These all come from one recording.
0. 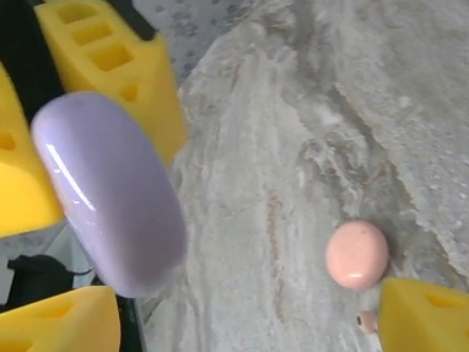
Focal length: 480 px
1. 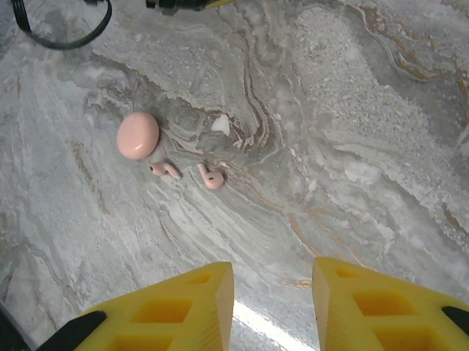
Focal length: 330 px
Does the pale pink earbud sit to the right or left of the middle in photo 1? left
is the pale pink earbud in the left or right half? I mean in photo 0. right
